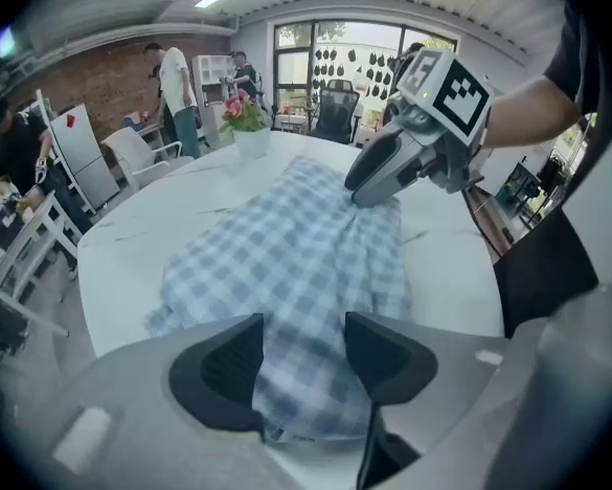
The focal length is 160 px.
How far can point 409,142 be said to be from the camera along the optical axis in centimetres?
12.9

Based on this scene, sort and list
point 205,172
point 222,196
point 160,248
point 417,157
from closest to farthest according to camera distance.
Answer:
1. point 417,157
2. point 160,248
3. point 222,196
4. point 205,172

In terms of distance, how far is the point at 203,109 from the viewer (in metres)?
2.341

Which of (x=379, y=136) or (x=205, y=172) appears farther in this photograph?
(x=205, y=172)

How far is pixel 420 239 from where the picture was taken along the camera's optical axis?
208 millimetres

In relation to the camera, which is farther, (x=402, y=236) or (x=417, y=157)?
(x=402, y=236)

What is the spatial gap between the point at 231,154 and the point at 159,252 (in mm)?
328

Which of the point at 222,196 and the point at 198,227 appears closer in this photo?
the point at 198,227

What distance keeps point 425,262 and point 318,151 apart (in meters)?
0.387

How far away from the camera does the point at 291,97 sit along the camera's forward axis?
2814 mm

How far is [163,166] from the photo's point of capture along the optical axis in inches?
30.54

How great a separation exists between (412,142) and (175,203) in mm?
356

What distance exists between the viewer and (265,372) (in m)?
0.108

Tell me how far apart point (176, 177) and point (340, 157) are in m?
0.414

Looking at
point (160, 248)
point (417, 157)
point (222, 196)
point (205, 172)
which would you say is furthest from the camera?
point (205, 172)

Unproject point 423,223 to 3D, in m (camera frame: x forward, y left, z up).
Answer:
(0.233, -0.200, 0.034)

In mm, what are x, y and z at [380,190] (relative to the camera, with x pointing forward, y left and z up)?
(167, -86, 63)

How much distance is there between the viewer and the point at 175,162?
105.8cm

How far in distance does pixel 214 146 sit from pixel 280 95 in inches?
80.88

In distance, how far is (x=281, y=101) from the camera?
295.3cm

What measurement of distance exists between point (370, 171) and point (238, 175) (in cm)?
25.1

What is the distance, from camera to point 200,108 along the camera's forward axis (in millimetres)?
2332

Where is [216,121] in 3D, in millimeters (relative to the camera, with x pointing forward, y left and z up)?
(2467, 1874, 2555)
